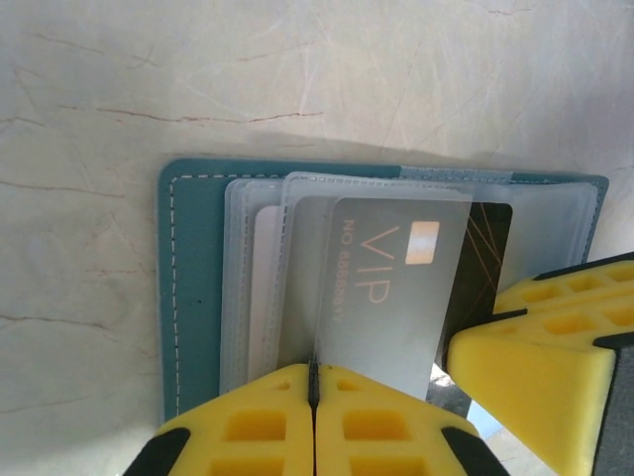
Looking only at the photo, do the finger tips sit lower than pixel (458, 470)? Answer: No.
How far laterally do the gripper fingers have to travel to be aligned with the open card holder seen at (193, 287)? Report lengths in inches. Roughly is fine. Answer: 1 in left.
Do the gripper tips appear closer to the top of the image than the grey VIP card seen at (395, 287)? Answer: No.
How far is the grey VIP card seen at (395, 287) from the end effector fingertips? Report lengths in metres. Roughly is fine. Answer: Approx. 0.03 m.
